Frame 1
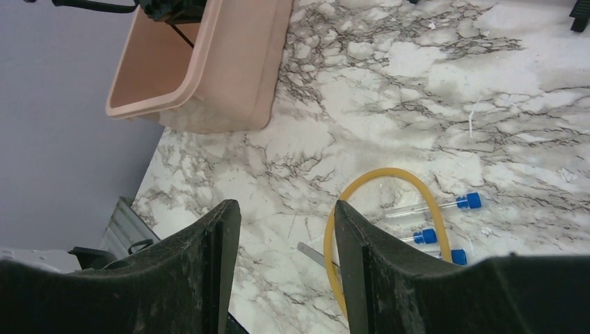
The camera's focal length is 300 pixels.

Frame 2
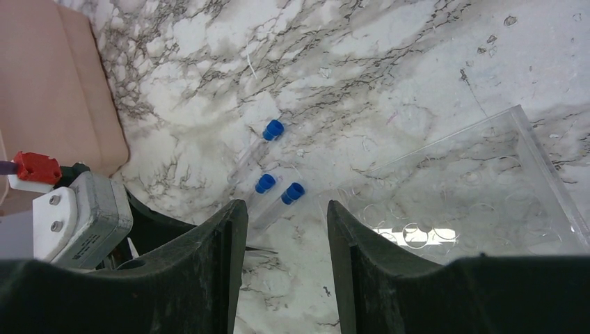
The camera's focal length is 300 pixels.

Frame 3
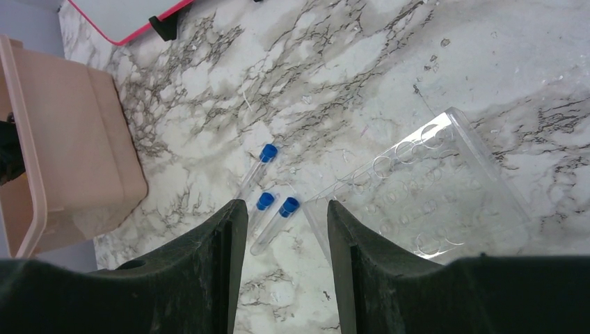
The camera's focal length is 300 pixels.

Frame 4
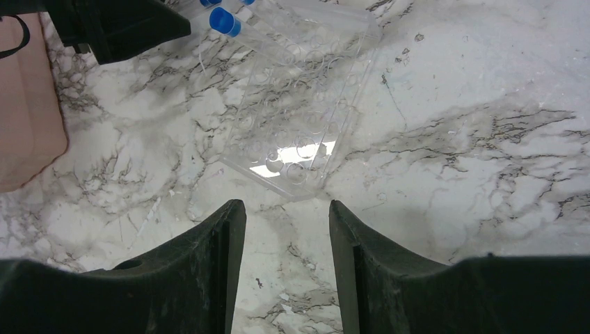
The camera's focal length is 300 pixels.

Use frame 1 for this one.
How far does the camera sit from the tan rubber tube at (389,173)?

11.8 in

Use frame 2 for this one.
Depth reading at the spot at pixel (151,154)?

15.6 in

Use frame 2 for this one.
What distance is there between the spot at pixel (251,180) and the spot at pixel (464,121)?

7.5 in

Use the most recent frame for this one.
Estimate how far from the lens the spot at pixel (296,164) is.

9.8 in

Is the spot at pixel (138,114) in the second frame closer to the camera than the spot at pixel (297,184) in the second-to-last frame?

no

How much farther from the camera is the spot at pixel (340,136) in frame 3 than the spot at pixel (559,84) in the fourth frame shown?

3.5 in

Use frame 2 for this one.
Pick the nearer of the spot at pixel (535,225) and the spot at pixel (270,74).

the spot at pixel (535,225)

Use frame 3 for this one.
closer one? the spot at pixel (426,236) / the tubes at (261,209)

the spot at pixel (426,236)

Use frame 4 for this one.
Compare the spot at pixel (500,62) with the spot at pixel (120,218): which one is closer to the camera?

the spot at pixel (500,62)

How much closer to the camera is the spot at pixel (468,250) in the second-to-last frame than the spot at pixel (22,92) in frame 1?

11.0 in

